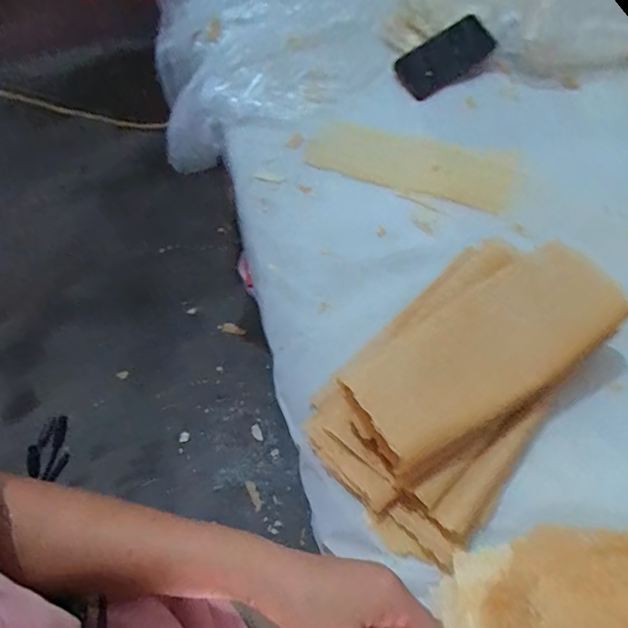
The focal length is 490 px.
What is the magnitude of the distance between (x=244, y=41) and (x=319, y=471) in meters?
0.673

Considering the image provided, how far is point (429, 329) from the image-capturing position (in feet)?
1.608

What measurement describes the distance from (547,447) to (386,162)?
1.364ft

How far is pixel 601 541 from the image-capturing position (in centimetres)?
36.3

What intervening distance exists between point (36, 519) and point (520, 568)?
0.334 metres

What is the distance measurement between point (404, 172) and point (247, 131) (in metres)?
0.238

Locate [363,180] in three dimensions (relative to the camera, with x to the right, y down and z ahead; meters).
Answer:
(0.068, -0.181, 0.678)

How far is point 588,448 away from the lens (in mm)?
493

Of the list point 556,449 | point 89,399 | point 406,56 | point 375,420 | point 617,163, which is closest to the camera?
point 375,420

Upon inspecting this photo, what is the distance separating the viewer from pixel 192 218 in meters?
1.264

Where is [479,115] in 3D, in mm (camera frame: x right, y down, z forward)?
(253, -304, 767)

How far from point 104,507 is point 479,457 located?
32.9cm

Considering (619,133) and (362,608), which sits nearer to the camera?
(362,608)

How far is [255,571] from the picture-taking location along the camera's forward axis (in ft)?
1.034

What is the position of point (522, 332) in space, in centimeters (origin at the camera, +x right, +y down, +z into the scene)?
(20.6, 1.9, 48.9)

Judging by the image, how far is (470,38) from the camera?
2.636ft

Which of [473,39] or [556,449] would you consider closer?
[556,449]

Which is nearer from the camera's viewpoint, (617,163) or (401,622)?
(401,622)

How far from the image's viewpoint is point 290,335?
597 millimetres

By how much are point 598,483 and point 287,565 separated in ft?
1.089

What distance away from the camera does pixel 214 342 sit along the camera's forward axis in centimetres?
123.1

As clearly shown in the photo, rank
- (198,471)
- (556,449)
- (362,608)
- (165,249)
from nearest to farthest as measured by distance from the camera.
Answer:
(362,608) < (556,449) < (198,471) < (165,249)

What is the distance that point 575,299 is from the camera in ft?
1.635
